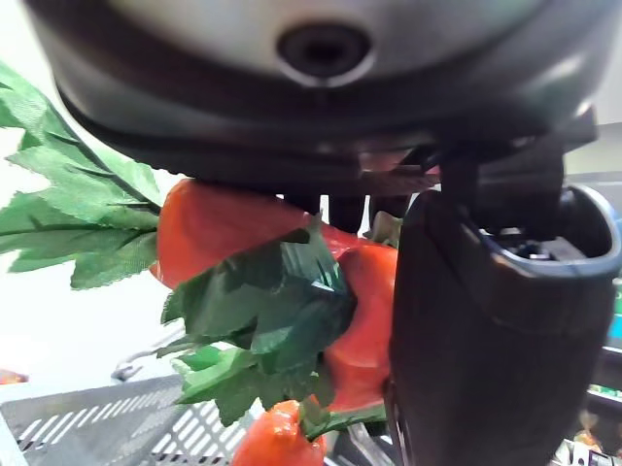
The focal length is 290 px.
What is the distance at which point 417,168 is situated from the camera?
0.201ft

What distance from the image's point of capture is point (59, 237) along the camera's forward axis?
8.3cm

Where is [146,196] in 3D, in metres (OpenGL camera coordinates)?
(-0.056, 0.017, -0.092)

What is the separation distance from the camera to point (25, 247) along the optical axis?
8.0 centimetres

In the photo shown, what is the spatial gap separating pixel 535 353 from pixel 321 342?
0.164 feet

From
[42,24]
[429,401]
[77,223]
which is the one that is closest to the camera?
[42,24]

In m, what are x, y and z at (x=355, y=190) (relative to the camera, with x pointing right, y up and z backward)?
(0.008, 0.015, -0.072)

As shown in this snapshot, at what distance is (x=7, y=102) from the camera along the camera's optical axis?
3.01 inches

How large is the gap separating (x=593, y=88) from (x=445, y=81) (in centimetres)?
2.3

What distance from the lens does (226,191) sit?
7.7 centimetres

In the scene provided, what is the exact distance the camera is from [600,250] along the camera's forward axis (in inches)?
1.87

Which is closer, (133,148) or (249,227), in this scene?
(133,148)

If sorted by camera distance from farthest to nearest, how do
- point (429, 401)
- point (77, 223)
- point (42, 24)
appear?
1. point (77, 223)
2. point (429, 401)
3. point (42, 24)

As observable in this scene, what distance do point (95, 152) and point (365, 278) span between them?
8.4 centimetres

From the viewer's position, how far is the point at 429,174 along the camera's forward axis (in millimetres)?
64

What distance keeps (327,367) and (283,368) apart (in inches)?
0.70

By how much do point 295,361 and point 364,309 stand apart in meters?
0.024

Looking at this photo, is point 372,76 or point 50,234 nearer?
point 372,76

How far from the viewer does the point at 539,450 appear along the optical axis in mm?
57

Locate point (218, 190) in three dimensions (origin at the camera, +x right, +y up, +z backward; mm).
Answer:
(-28, 15, -76)

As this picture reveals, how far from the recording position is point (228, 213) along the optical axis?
0.076m

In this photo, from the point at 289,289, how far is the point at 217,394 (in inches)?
2.11
